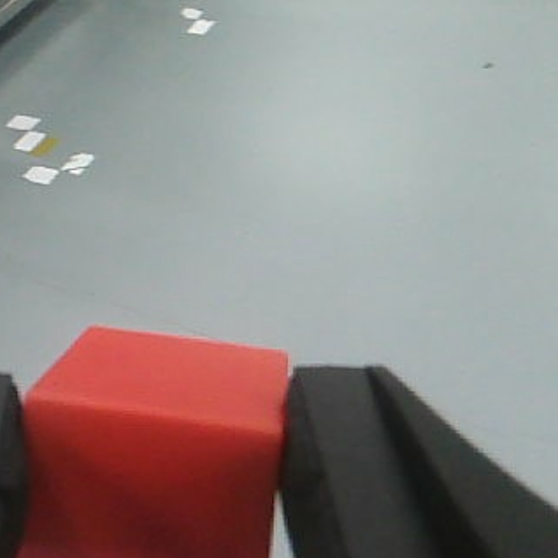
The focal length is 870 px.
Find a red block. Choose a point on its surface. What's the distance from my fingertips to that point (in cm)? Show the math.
Where the fingertips would meet: at (152, 414), depth ~ 12.0 cm
Red block: at (146, 504), depth ~ 10.5 cm
Ahead = object depth - fingertip depth = 10.5 - 12.0 = -1.5 cm
Right of the fingertips ~ -0.1 cm
Down from the fingertips ~ 0.7 cm
Total distance = sqrt(ahead**2 + right**2 + down**2) = sqrt((-1.5)**2 + (-0.1)**2 + 0.7**2) = 1.7 cm
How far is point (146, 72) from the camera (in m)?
2.11
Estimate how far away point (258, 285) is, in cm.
138.9
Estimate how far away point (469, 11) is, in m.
2.22
